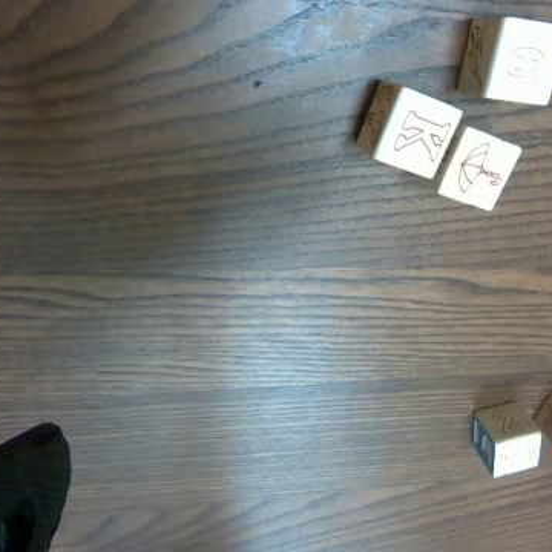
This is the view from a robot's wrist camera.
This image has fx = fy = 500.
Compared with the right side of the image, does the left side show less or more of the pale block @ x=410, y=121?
less
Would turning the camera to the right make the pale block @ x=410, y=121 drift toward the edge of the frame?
no
